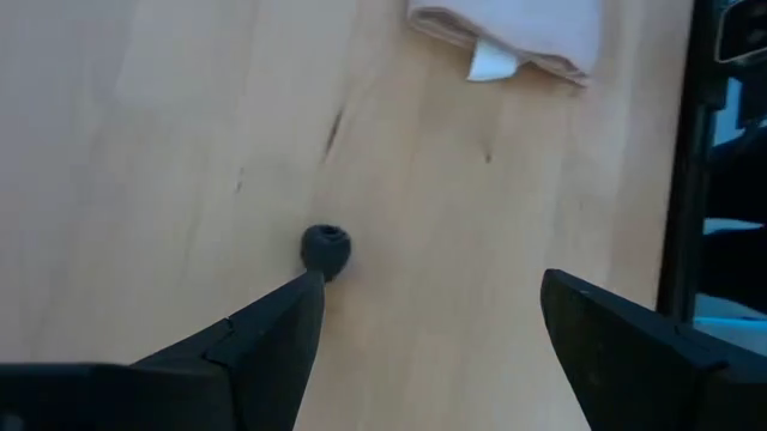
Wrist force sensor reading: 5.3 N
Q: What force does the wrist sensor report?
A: The wrist sensor reports a force of 5.3 N.
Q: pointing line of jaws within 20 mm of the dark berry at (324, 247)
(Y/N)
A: N
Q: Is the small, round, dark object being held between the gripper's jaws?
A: No, it is not.
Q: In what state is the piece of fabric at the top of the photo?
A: The piece of fabric is folded.
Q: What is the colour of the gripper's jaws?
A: Black
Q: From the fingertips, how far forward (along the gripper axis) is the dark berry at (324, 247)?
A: 68 mm
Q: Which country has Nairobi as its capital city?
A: Nairobi is the capital city of Kenya.
